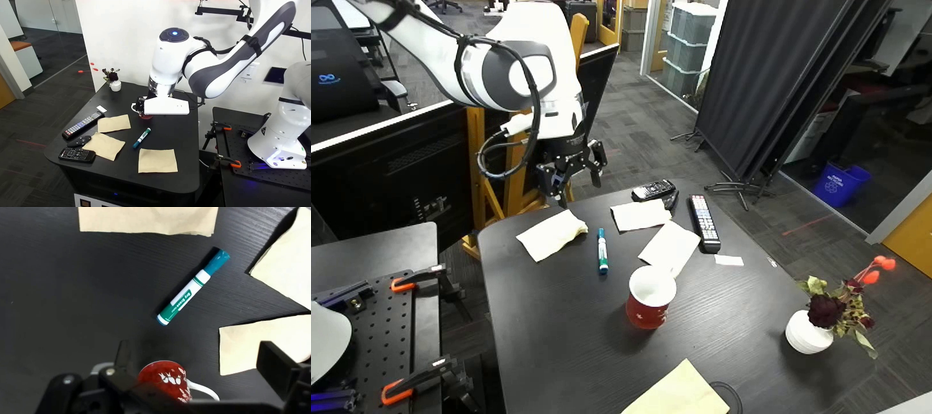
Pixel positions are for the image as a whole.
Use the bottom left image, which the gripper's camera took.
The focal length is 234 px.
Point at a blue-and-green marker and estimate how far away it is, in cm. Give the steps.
Position in the image: (190, 289)
Opposite edges: (159, 322), (225, 251)
Size in pixels = sqrt((225 - 159)**2 + (322 - 251)**2) = 97 px
Physical size ~ 13.2 cm
Depth = focal length * physical size / size in pixels = 234 * 13.2 / 97 = 31.8 cm
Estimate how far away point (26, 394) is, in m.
0.428
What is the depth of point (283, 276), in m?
0.346
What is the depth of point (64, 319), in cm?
35.4
